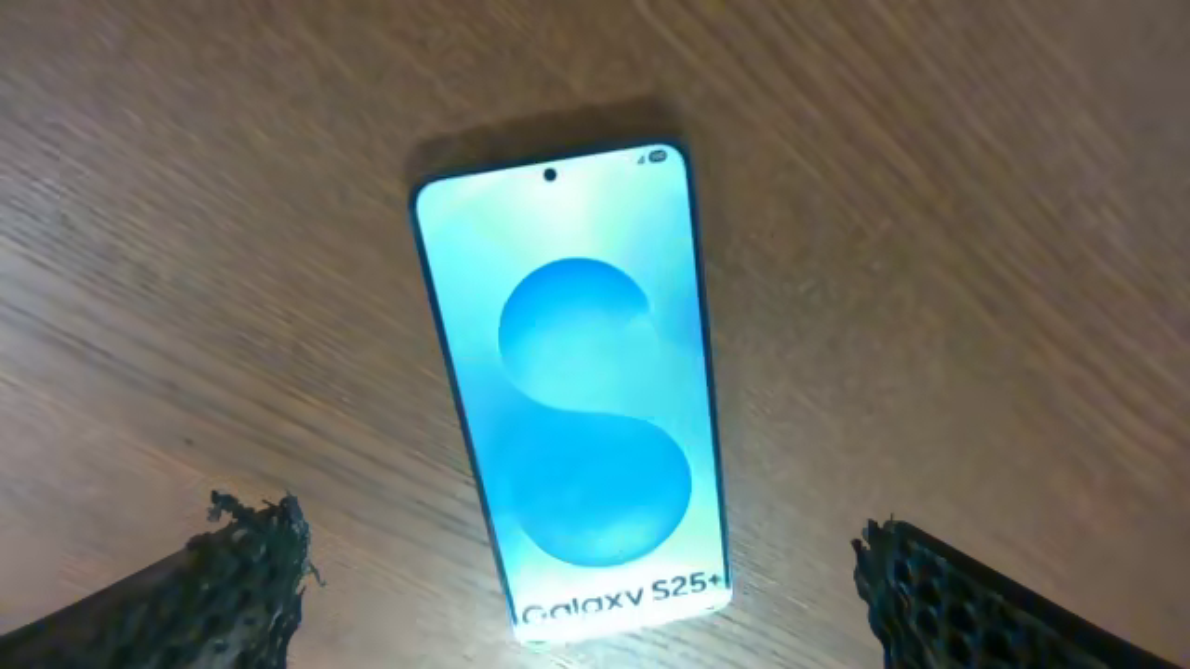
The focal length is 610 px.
I need the width of the phone at 555,238.
1) 3 in 2) 4 in 3) 7 in
1
